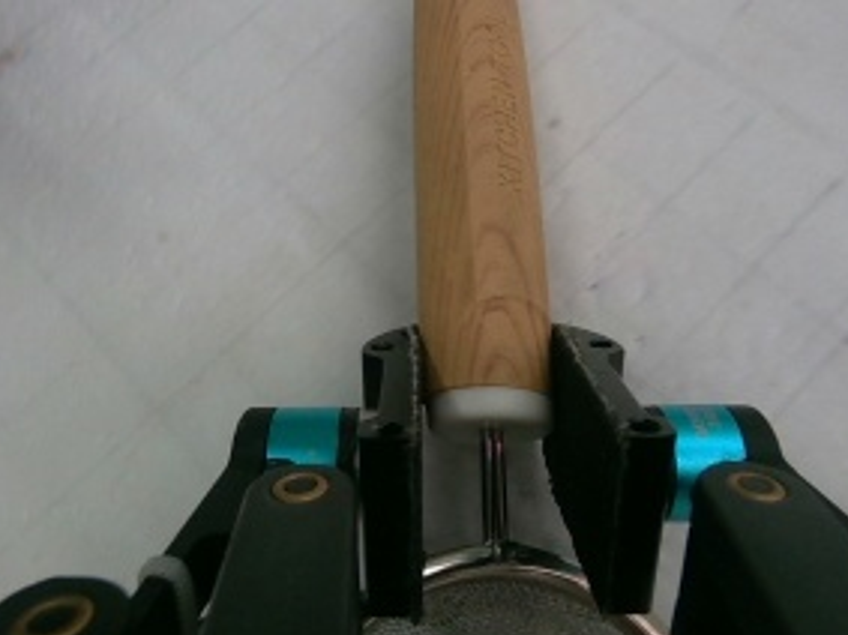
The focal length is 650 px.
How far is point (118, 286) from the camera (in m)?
0.131
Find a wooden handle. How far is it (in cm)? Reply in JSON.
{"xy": [483, 259], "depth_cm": 8.8}
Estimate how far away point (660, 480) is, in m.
0.068
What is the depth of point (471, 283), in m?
0.087
